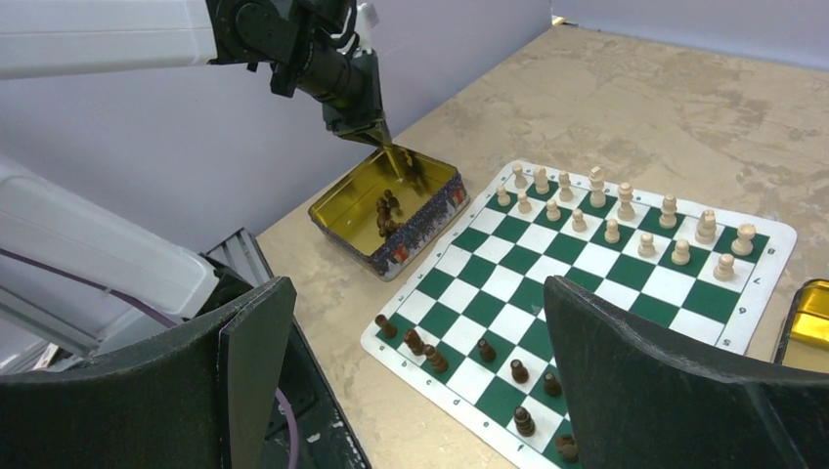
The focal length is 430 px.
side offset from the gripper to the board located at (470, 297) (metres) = 0.06 to the right
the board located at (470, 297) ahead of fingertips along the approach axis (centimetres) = 17
